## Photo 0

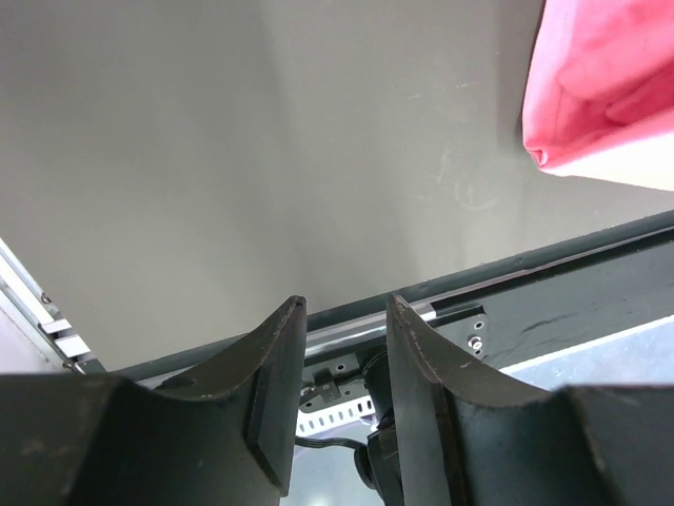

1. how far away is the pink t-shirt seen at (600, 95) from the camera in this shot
285 mm.
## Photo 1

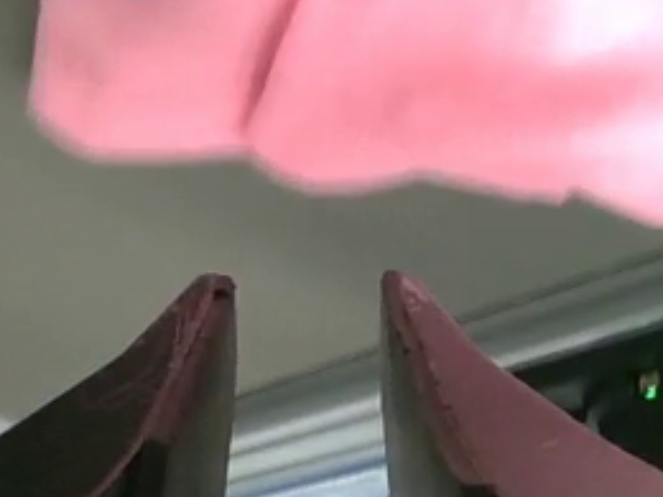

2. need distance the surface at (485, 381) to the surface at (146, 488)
40 mm.
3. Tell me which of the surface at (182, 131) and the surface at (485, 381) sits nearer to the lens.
The surface at (485, 381).
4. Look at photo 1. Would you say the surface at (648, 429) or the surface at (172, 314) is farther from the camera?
The surface at (648, 429).
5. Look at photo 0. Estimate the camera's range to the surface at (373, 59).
252 mm.
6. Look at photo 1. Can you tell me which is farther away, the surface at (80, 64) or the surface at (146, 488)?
The surface at (80, 64).
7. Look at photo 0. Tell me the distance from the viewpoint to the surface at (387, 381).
359 mm.
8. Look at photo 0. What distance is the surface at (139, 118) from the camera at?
239 mm.
